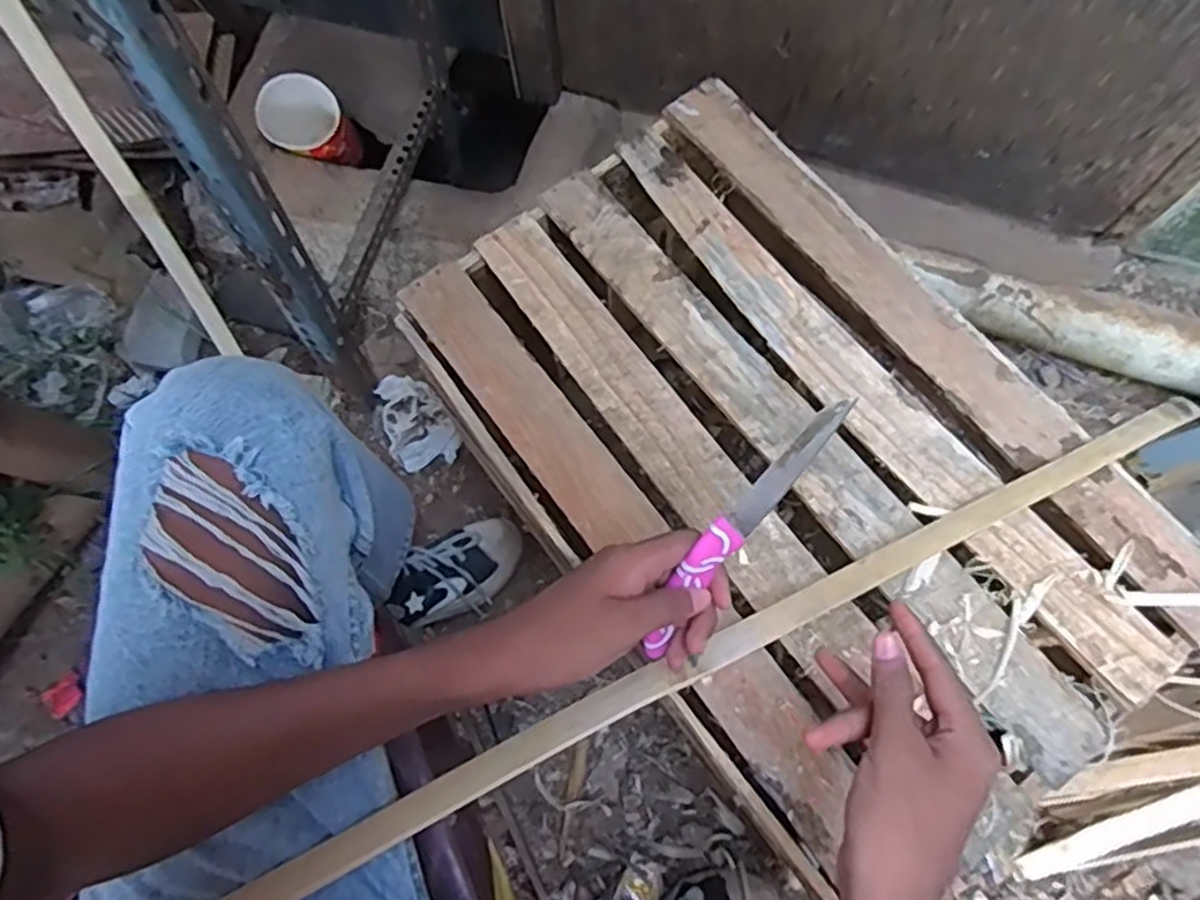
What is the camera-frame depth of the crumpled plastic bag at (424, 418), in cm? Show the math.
Edges: (390, 374), (420, 472)
Real size parallel to the image plane: about 13.0 cm
Apparent size = sqrt((420 - 390)^2 + (472 - 374)^2) = 102 px
Focal length: about 760 px
Depth = focal length * real size / apparent size = 760 * 13.0 / 102 = 96.9 cm
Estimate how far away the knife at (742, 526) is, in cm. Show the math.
Edges: (843, 400), (645, 656)
Real size parallel to the image plane: about 17.2 cm
Apparent size = sqrt((843 - 645)^2 + (656 - 400)^2) = 324 px
Depth = focal length * real size / apparent size = 760 * 17.2 / 324 = 40.3 cm
